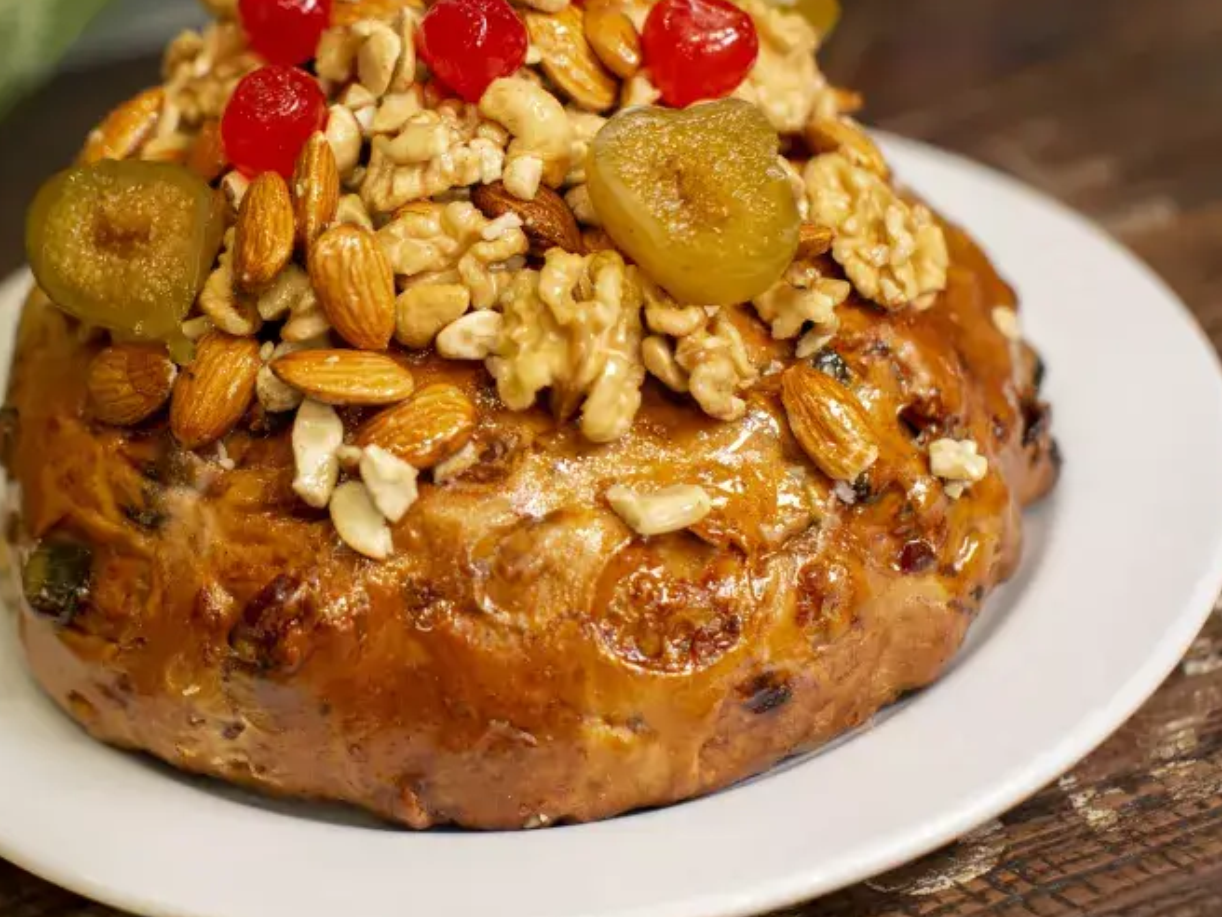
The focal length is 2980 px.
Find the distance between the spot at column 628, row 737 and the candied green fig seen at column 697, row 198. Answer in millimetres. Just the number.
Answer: 89
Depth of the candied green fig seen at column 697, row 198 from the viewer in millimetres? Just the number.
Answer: 490
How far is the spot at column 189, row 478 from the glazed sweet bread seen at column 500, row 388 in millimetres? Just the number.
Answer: 56
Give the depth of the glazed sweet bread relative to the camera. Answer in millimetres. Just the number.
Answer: 492
